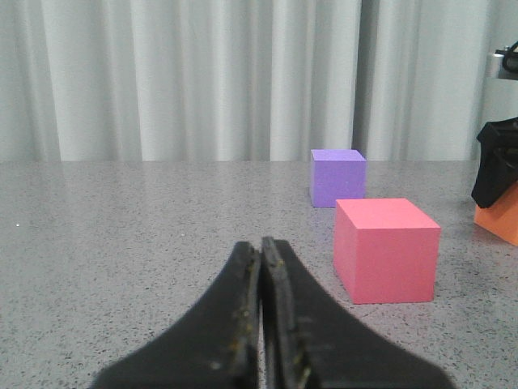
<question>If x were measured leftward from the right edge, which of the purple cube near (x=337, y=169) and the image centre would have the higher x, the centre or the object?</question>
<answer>The centre</answer>
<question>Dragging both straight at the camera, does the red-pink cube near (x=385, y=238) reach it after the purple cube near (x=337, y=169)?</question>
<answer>No</answer>
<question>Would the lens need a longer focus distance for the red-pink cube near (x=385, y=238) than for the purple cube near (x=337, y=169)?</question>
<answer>No</answer>
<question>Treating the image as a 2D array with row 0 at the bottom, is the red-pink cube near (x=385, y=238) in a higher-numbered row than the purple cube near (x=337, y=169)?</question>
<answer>No</answer>
